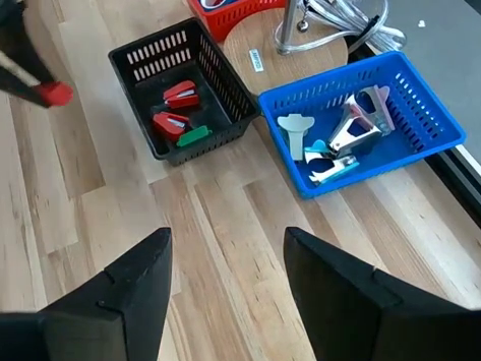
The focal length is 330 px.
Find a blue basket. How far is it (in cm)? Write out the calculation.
Pixel: (429, 132)
Endpoints: (277, 148), (434, 93)
Size in the image = sqrt((434 - 277)**2 + (148 - 93)**2) = 166 px
True size ~ 15.7 cm
Depth = focal length * true size / size in the image = 330 * 15.7 / 166 = 31.2 cm
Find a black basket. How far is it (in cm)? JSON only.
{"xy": [176, 55], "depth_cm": 39.7}
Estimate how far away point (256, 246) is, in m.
0.32
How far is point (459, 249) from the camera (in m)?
0.30
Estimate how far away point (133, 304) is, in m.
0.06
